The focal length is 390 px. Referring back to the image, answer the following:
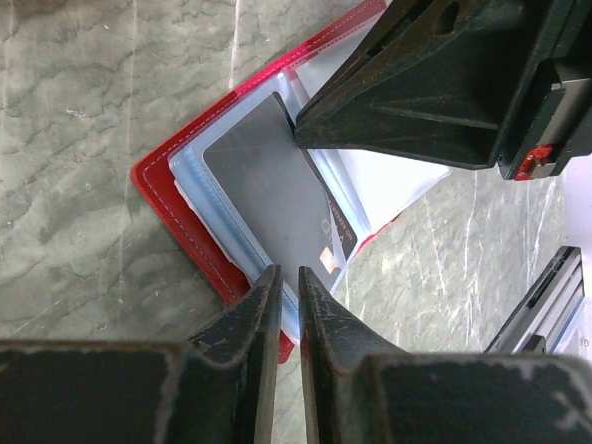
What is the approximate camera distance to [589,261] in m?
0.534

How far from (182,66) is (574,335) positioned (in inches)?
23.72

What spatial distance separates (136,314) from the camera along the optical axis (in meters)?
0.136

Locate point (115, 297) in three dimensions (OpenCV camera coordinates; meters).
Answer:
(-0.061, 0.026, 0.131)

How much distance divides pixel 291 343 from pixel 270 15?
14.7 centimetres

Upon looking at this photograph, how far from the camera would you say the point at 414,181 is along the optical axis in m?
0.210

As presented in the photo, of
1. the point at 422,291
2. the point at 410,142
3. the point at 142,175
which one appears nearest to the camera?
the point at 142,175

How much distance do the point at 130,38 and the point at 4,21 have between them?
35 mm

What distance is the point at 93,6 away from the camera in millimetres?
124

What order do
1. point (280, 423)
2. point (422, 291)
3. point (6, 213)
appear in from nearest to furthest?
point (6, 213)
point (280, 423)
point (422, 291)

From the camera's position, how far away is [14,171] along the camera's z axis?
0.365 feet

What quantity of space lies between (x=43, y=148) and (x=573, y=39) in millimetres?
154

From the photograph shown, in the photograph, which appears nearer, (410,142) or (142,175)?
(142,175)

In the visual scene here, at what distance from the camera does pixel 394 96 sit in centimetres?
14.3

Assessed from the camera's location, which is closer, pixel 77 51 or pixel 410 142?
pixel 77 51

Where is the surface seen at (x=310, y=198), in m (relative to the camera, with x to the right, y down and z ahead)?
(0.006, -0.010, 0.176)

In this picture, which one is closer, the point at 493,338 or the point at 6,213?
the point at 6,213

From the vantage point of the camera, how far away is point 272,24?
0.172 meters

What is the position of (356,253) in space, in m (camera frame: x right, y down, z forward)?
(0.032, 0.017, 0.209)

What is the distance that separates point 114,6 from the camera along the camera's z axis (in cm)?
12.8

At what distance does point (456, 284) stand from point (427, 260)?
0.048 meters

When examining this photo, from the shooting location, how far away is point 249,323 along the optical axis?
0.094 meters

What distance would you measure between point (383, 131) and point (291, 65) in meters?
0.051
